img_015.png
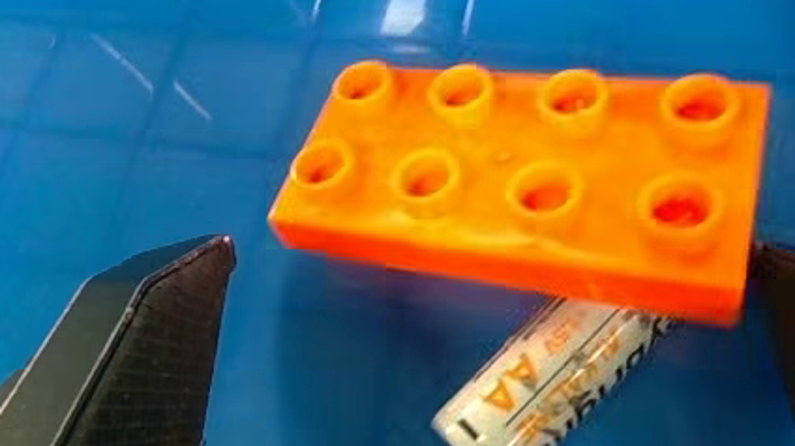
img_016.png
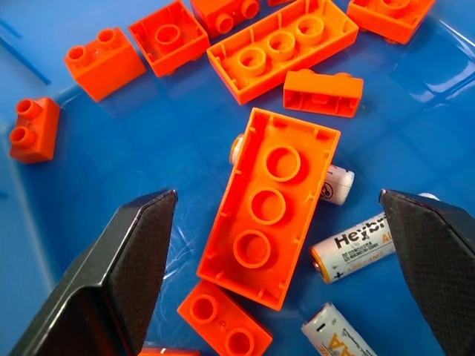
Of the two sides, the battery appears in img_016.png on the right.
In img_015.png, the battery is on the right.
